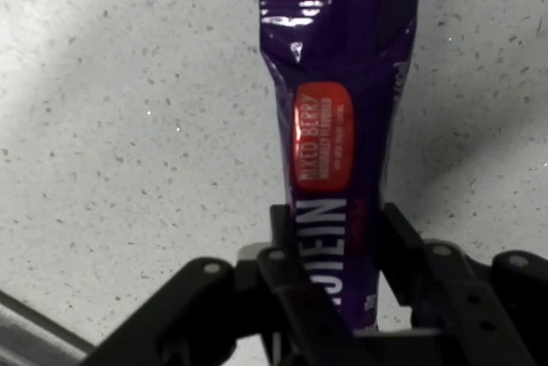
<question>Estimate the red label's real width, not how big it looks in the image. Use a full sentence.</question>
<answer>Measured across, the red label comes to 1.9 cm.</answer>
